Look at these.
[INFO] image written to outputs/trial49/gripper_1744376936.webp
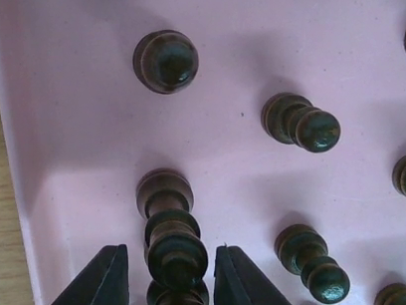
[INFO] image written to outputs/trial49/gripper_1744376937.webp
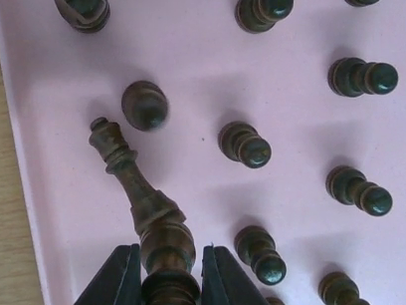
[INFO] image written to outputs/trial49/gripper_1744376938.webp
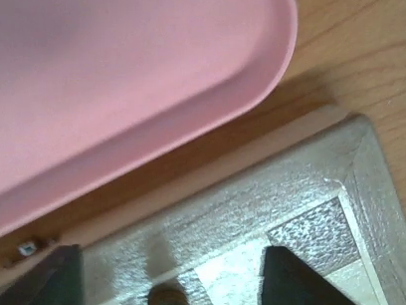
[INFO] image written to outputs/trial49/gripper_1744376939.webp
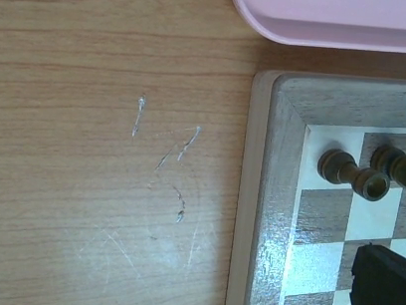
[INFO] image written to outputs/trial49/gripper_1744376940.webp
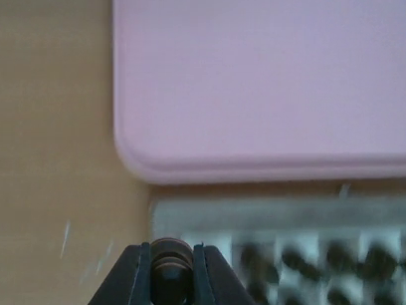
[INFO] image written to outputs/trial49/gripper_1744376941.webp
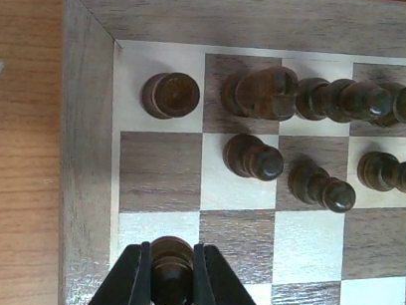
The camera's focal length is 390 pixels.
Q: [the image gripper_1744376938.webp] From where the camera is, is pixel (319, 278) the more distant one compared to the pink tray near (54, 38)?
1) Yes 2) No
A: 2) No
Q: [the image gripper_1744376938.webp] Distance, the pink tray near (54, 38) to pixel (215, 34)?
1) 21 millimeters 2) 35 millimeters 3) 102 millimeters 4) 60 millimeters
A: 4) 60 millimeters
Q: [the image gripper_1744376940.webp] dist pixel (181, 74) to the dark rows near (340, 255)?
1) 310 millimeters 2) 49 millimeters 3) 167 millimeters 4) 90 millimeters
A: 3) 167 millimeters
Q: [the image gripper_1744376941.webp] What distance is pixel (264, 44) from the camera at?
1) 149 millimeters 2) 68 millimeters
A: 1) 149 millimeters
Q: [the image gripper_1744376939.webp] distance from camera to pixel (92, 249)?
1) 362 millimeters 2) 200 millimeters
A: 2) 200 millimeters
